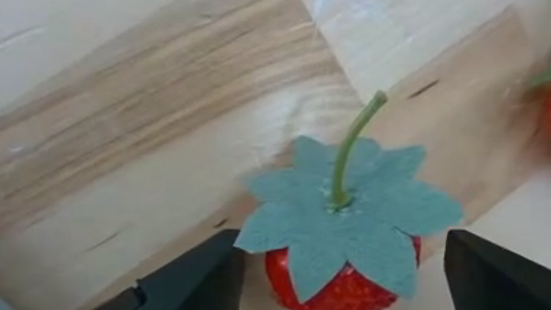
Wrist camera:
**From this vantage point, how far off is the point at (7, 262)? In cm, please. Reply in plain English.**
From where the picture was taken, the point at (7, 262) is about 10.2 centimetres away.

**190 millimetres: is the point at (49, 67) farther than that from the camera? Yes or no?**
no

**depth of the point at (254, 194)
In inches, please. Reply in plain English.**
From the viewpoint of this photo, the point at (254, 194) is 4.0 inches away.

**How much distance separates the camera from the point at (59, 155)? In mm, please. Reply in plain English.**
From the viewpoint of this photo, the point at (59, 155) is 101 millimetres away.

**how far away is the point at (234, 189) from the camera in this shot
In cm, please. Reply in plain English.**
The distance from the camera to the point at (234, 189) is 11.0 centimetres.

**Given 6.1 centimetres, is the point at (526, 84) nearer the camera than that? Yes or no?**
no

